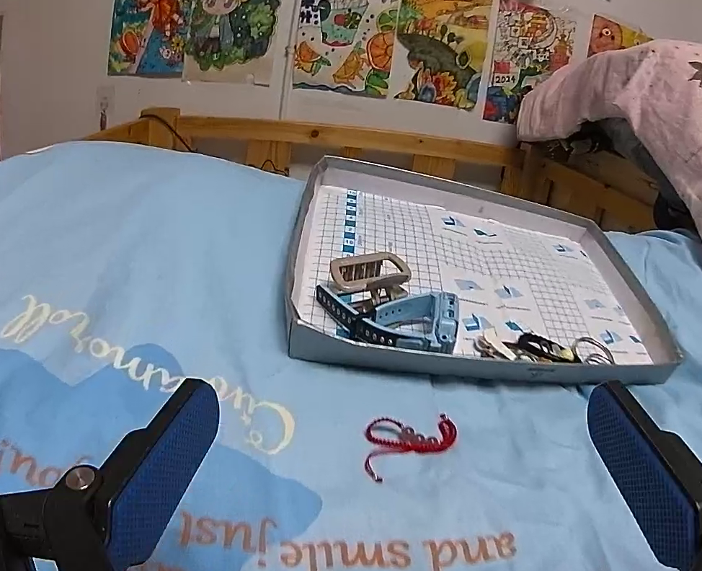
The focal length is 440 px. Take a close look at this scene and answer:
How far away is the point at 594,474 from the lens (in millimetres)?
235

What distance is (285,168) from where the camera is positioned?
1.161m

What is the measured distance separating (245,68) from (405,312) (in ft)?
3.322

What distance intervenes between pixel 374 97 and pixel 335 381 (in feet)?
3.342

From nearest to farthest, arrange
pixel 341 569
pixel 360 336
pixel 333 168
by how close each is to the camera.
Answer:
pixel 341 569, pixel 360 336, pixel 333 168

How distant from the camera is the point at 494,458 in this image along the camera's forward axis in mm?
253

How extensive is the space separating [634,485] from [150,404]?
0.753ft

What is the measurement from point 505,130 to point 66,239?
1.200 m

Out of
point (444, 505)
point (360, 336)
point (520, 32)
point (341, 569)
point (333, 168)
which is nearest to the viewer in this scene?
point (341, 569)

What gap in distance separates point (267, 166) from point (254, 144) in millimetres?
68

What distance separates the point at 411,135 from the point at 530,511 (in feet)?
3.552

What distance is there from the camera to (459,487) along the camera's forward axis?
0.230 m

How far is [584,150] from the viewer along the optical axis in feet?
2.975

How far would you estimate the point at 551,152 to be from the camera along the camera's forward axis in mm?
1028

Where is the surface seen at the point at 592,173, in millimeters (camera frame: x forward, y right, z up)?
(921, 572, 264)

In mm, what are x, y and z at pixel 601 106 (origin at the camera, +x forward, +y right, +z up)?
(715, 483, 348)

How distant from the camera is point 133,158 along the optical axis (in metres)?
0.393

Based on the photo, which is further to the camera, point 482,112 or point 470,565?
point 482,112

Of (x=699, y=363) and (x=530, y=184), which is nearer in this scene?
(x=699, y=363)

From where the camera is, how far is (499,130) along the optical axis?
119.0 centimetres

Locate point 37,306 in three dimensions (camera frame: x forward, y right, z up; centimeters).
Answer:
(22.1, -19.3, -1.6)

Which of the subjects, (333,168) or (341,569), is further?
(333,168)

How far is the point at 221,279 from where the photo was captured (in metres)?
0.322
